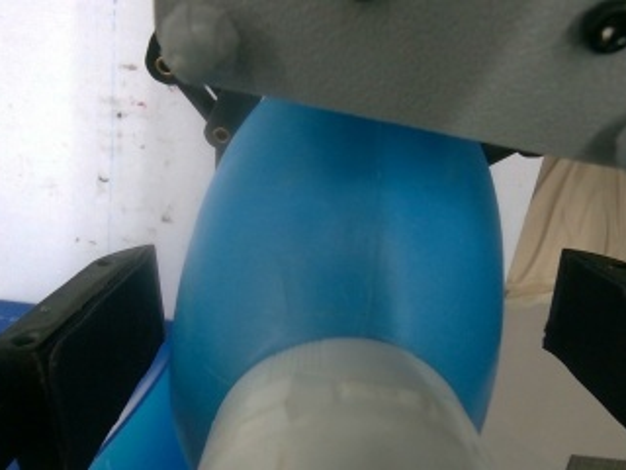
* **distance from camera to the bottle @ column 337, row 235:** 7.0 cm
* **camera proximity the spot at column 382, row 333 vs the spot at column 73, row 26:** the spot at column 382, row 333
* **closest to lens, the spot at column 601, row 363 or the spot at column 613, row 177:** the spot at column 601, row 363
* **excess range of the spot at column 10, row 167 relative to the spot at column 409, row 179:** 22.1 cm
* **line length the spot at column 73, row 26 to the bottle @ column 337, row 235:** 28.8 cm
* **point-to-point distance the spot at column 409, row 179–the spot at column 10, row 167:** 32.0 cm
